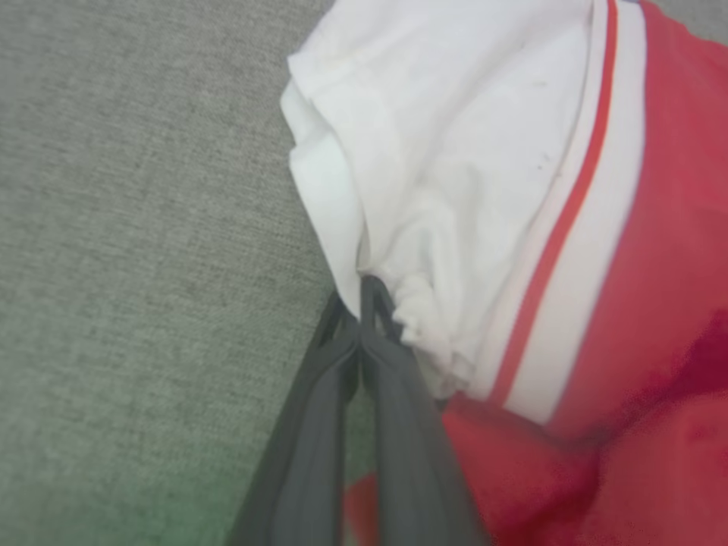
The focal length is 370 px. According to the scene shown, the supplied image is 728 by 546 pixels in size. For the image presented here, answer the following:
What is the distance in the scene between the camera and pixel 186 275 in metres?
0.098

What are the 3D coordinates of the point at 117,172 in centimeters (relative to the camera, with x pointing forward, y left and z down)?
(10.1, 6.7, -2.7)

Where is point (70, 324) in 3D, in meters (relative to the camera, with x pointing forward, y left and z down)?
(0.093, 0.072, 0.013)

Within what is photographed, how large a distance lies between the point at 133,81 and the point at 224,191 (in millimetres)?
44

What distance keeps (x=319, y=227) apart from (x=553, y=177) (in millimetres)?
70

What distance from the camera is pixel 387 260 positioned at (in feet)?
0.334

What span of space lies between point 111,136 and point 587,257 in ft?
0.445

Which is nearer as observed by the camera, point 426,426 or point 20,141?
point 426,426

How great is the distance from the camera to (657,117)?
11.3 centimetres

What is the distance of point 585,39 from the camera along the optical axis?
0.398 feet

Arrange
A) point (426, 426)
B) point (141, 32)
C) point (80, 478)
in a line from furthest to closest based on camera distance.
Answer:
point (141, 32) → point (80, 478) → point (426, 426)

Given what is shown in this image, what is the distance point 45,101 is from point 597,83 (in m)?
0.167

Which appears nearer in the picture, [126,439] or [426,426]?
[426,426]

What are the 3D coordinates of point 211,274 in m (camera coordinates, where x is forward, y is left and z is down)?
(0.099, 0.040, 0.000)

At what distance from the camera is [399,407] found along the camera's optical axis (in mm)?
67

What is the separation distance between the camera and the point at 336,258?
0.097 meters

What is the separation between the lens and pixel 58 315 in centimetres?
9.3

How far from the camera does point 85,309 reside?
94 mm

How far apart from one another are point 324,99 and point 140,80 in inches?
2.20

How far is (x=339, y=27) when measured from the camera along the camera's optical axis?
0.110 m

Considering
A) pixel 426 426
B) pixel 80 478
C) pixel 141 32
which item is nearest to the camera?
pixel 426 426

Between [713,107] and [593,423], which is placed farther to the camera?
[713,107]
